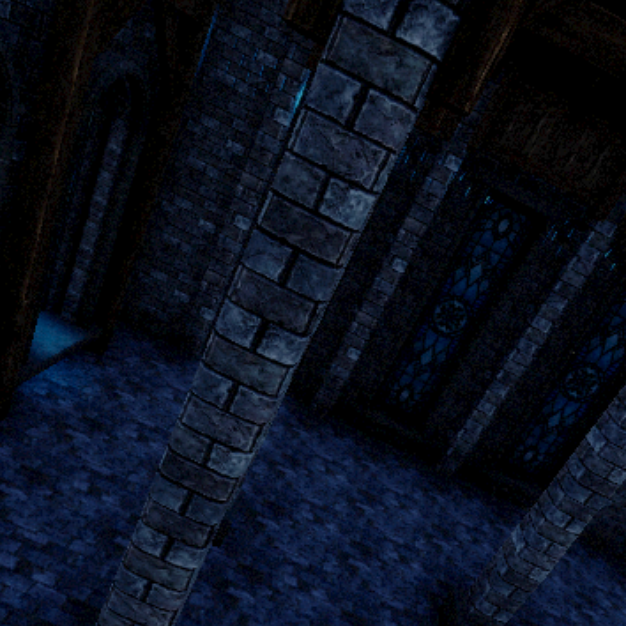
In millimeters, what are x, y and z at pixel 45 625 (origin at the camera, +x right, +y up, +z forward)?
(-2628, -3062, 5214)

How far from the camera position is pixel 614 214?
32.8 ft

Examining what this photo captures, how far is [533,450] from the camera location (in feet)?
38.6

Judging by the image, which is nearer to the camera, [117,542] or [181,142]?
[117,542]

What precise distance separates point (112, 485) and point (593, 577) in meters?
9.28

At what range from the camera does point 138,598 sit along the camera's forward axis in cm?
369

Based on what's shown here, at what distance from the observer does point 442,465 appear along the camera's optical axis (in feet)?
38.1

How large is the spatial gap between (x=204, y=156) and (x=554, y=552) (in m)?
8.69

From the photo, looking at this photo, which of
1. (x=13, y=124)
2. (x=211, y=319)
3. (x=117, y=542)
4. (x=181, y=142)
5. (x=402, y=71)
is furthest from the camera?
(x=211, y=319)

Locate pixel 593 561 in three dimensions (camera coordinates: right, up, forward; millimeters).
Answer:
(5873, -5206, 11034)

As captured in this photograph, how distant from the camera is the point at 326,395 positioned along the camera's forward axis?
11584 mm

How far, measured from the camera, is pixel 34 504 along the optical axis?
6547 millimetres

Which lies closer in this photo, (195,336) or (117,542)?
(117,542)

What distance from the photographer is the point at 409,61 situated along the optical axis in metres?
2.69

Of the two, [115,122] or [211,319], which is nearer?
[115,122]

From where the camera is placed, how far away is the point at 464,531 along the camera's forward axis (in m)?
10.00

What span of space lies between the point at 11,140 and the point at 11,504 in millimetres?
3945

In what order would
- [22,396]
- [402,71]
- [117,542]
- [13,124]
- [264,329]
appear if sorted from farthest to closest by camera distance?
[22,396]
[117,542]
[13,124]
[264,329]
[402,71]

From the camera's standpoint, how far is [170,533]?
3521 millimetres

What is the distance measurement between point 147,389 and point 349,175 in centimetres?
797

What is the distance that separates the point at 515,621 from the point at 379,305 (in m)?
5.98

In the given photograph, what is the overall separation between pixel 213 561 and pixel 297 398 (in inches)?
212

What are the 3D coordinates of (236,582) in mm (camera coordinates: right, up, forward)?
(-964, -3377, 6668)
